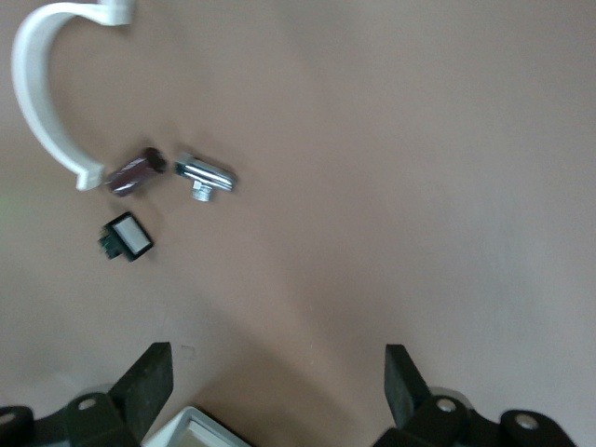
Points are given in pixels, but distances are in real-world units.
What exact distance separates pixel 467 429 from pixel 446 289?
286 millimetres

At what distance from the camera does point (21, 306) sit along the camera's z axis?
53.8 cm

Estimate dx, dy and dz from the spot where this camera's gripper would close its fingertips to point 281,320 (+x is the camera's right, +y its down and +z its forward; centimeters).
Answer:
(-1.3, 5.0, 27.0)

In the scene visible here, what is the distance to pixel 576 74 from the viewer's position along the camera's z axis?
265 millimetres

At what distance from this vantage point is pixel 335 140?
12.84 inches

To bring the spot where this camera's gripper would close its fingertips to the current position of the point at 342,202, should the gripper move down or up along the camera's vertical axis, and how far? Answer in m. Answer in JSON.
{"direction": "up", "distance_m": 0.086}

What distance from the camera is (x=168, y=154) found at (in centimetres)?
37.2

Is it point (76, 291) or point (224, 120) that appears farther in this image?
point (76, 291)

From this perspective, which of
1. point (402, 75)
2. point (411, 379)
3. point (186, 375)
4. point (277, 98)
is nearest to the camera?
point (411, 379)

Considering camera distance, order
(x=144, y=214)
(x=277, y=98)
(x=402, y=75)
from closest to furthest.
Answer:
(x=402, y=75), (x=277, y=98), (x=144, y=214)

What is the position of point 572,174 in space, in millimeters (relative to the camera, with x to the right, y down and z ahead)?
(223, -43, 294)

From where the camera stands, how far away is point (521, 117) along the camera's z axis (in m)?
0.285

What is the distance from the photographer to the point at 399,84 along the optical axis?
29.5cm

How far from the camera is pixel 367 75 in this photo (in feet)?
0.976

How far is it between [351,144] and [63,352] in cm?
55.4

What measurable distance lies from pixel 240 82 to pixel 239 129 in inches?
1.68

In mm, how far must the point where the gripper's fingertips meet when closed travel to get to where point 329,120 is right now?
224

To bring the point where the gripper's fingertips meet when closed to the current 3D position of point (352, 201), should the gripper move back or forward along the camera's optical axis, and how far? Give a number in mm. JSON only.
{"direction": "forward", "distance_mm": 184}

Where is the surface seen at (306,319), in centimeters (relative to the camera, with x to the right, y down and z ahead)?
(0.7, 10.9, 42.4)

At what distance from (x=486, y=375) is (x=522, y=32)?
13.45 inches

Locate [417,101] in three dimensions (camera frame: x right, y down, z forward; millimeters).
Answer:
(96, -104, 297)

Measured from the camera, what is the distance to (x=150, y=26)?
1.051 ft

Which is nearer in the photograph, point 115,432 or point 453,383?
point 115,432

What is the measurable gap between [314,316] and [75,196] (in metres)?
0.315

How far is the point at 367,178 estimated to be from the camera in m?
0.335

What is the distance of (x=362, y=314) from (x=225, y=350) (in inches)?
7.77

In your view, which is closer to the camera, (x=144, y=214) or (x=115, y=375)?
(x=144, y=214)
